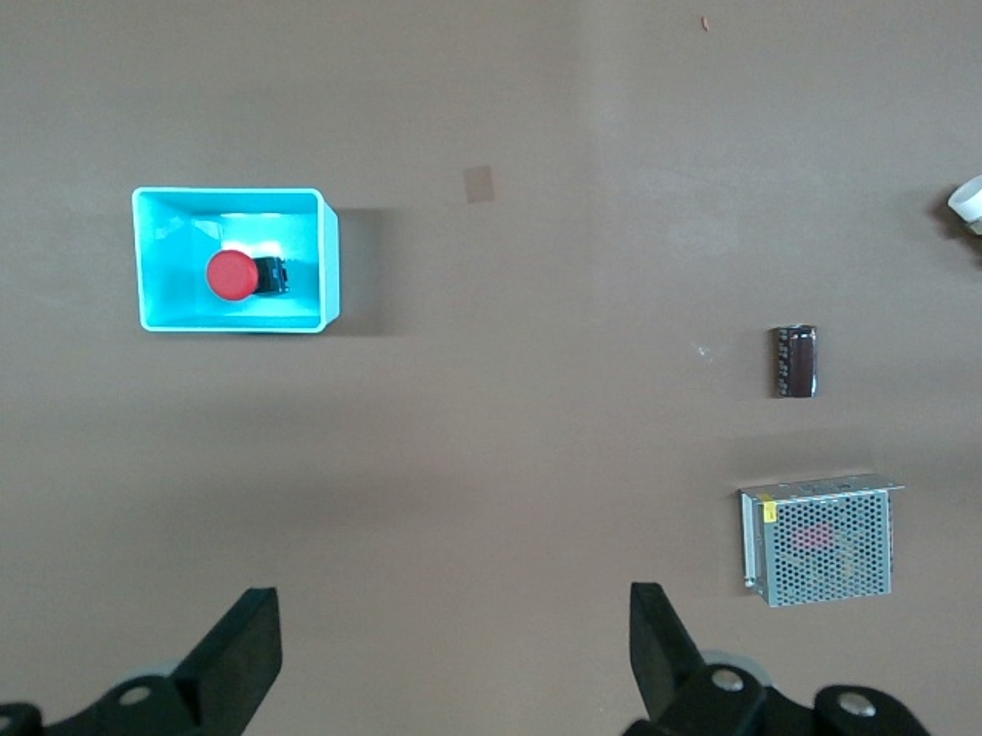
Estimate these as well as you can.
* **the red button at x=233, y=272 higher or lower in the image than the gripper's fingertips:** Higher
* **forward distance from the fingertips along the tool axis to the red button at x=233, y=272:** 11 in
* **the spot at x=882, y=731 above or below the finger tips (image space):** Below
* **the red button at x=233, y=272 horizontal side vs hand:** Left
